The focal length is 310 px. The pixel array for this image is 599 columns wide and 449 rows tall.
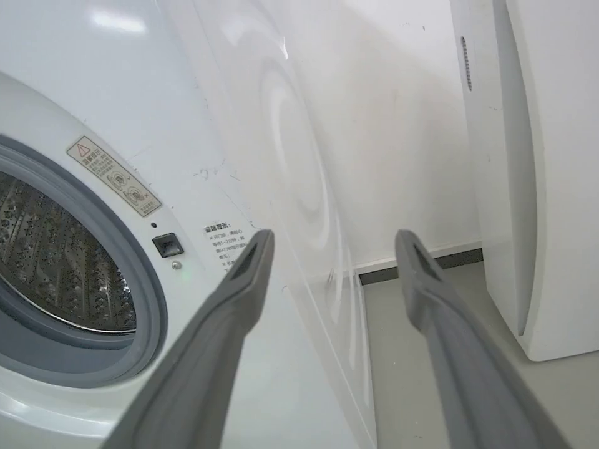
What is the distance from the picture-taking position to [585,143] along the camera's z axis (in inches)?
12.80

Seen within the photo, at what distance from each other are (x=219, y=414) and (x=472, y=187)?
2.622 ft

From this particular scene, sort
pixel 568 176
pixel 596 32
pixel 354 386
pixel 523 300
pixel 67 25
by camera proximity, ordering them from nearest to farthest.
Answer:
pixel 67 25, pixel 596 32, pixel 568 176, pixel 354 386, pixel 523 300

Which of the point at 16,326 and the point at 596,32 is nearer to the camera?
the point at 596,32

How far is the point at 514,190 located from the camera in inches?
16.08

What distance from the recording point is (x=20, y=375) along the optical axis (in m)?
0.443

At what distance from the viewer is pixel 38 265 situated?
0.600m

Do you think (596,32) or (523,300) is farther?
(523,300)

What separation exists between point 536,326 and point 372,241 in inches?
16.78

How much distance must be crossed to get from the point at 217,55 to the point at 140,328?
0.952ft

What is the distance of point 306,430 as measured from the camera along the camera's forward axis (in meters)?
0.379

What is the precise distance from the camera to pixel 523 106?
0.350 metres

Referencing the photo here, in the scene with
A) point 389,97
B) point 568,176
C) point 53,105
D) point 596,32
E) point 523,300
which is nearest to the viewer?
point 53,105

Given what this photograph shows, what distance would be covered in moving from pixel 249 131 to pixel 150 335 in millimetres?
252

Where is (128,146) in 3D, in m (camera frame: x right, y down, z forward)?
(-0.126, -0.058, 0.239)

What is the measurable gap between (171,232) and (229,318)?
23.7cm

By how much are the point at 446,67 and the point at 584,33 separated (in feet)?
1.196

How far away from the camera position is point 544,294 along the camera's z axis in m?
0.432

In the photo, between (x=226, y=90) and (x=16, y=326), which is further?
(x=16, y=326)

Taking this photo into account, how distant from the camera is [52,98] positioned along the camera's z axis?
23.2 cm

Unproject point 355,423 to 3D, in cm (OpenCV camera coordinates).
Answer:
(7.3, 26.1, 39.4)

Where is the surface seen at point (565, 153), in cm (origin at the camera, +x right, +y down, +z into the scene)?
(32.1, -8.7, 33.4)

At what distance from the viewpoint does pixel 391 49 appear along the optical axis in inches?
24.65
